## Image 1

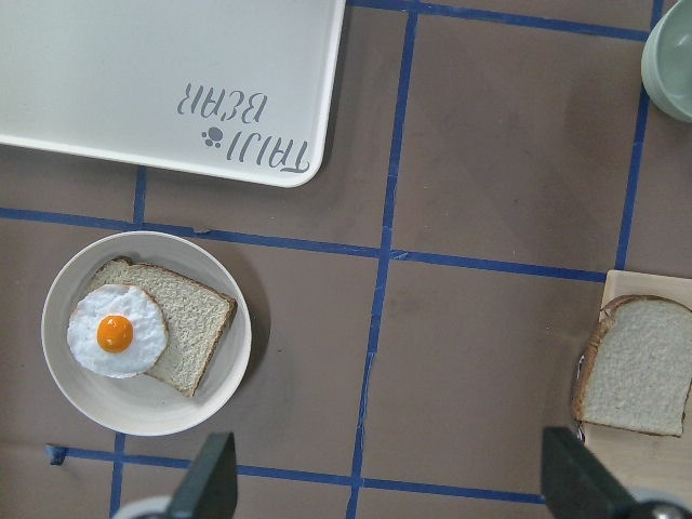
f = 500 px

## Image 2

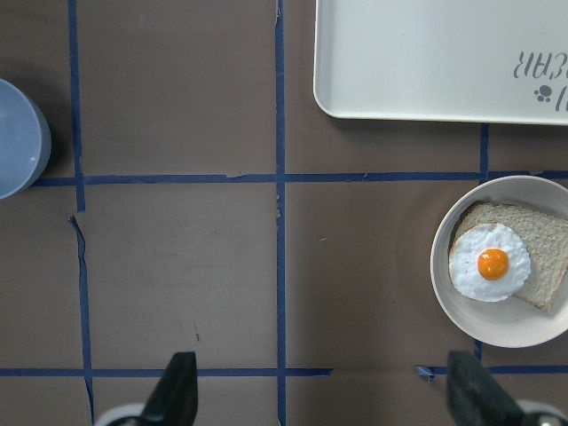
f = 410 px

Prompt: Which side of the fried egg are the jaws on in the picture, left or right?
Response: left

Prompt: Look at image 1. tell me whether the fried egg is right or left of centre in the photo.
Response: left

